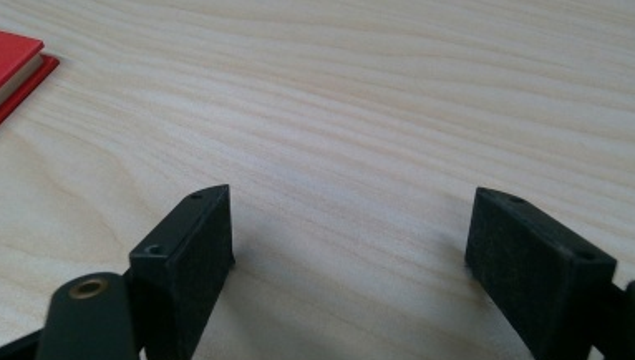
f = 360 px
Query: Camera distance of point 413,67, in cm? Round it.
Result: 15 centimeters
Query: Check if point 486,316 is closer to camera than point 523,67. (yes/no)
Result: yes
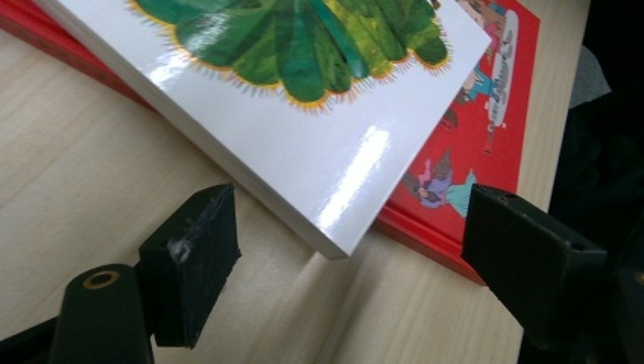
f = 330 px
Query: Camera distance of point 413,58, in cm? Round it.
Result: 13 centimeters
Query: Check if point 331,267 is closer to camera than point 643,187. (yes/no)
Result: yes
